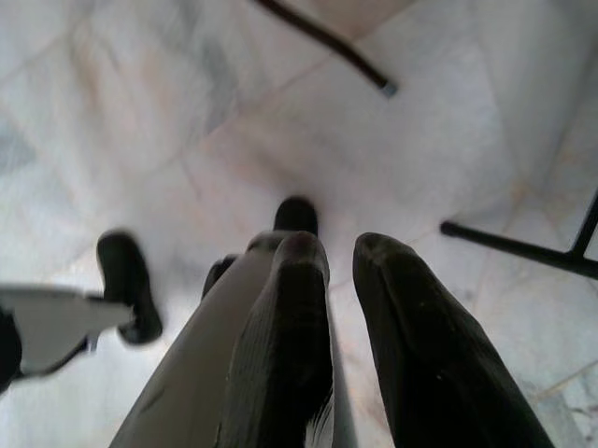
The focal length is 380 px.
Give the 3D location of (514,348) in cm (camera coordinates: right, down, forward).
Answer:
(36.4, 21.7, 62.9)

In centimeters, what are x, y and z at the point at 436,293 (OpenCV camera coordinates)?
(2.5, 1.3, 6.8)

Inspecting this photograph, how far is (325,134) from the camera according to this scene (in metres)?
0.617

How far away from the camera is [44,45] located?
2.093 ft

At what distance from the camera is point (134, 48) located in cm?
62.9

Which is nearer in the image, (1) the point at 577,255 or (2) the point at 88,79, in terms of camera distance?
(1) the point at 577,255

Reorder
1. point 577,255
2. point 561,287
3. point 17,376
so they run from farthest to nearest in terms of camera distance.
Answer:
point 561,287 → point 577,255 → point 17,376

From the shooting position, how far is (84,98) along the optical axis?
2.087ft

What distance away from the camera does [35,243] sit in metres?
0.650

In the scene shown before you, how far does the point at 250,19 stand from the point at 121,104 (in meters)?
0.258

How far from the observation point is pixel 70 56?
25.02 inches

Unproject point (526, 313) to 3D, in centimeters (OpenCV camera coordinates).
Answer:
(38.1, 15.6, 62.3)

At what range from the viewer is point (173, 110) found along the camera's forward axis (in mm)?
629

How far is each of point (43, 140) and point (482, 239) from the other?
2.400ft

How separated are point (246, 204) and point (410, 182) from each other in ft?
0.898

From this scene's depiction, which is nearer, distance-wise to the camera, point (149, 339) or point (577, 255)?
point (577, 255)

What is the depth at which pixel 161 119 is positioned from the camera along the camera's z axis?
2.067ft

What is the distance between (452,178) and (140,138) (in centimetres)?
52.4

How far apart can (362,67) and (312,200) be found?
0.216 metres

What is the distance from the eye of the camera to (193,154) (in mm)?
629

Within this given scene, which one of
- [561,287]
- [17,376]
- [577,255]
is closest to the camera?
[17,376]

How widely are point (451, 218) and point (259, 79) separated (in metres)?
0.391

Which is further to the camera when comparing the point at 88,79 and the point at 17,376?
the point at 88,79
